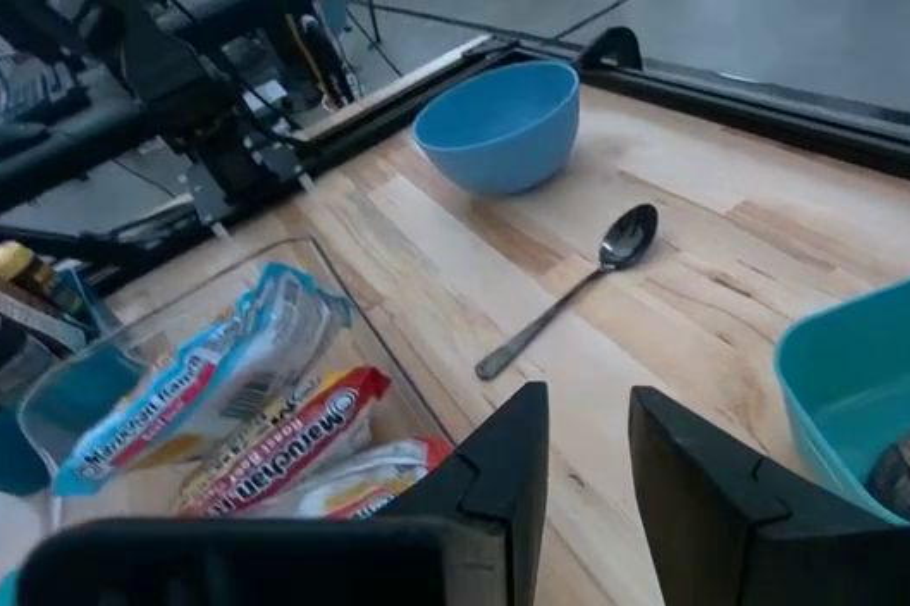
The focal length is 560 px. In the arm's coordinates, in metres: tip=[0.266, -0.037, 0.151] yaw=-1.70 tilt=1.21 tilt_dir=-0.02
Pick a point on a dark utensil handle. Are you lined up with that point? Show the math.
Dark utensil handle: pixel (491, 367)
Going straight down, the gripper lands: below the picture
Error right in the picture ≈ -0.090 m
Error up in the picture ≈ 0.174 m
Picture right, in the arm's axes = (cos(yaw), sin(yaw)) = (cos(-1.70), sin(-1.70)) = (-0.129, -0.992)
Picture up, in the arm's axes = (-sin(yaw), cos(yaw)) = (0.992, -0.129)
Move = error right × picture right + error up × picture up = -0.090 × (-0.129, -0.992) + 0.174 × (0.992, -0.129) = (0.184, 0.067) m
Goal = tip + move = (0.266, -0.037) + (0.184, 0.067) = (0.450, 0.030) m
Distance to move = √(0.184² + 0.067²) = 0.196 m
Lined up (within 0.02 m)? 0.196 ≥ 0.02, so no
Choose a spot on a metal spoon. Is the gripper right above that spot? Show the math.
Metal spoon: pixel (632, 233)
Going straight down, the gripper lands: below the picture
Error right in the picture ≈ 0.014 m
Error up in the picture ≈ 0.257 m
Picture right, in the arm's axes = (cos(yaw), sin(yaw)) = (cos(-1.70), sin(-1.70)) = (-0.129, -0.992)
Picture up, in the arm's axes = (-sin(yaw), cos(yaw)) = (0.992, -0.129)
Move = error right × picture right + error up × picture up = 0.014 × (-0.129, -0.992) + 0.257 × (0.992, -0.129) = (0.253, -0.047) m
Goal = tip + move = (0.266, -0.037) + (0.253, -0.047) = (0.519, -0.084) m
Distance to move = √(0.253² + (-0.047)²) = 0.257 m
Lined up (within 0.02 m)? 0.257 ≥ 0.02, so no
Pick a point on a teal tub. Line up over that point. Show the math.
Teal tub: pixel (895, 362)
Going straight down, the gripper lands: below the picture
Error right in the picture ≈ 0.122 m
Error up in the picture ≈ 0.113 m
Picture right, in the arm's axes = (cos(yaw), sin(yaw)) = (cos(-1.70), sin(-1.70)) = (-0.129, -0.992)
Picture up, in the arm's axes = (-sin(yaw), cos(yaw)) = (0.992, -0.129)
Move = error right × picture right + error up × picture up = 0.122 × (-0.129, -0.992) + 0.113 × (0.992, -0.129) = (0.096, -0.136) m
Goal = tip + move = (0.266, -0.037) + (0.096, -0.136) = (0.362, -0.173) m
Distance to move = √(0.096² + (-0.136)²) = 0.166 m
Lined up already (within 0.02 m)? 0.166 ≥ 0.02, so no
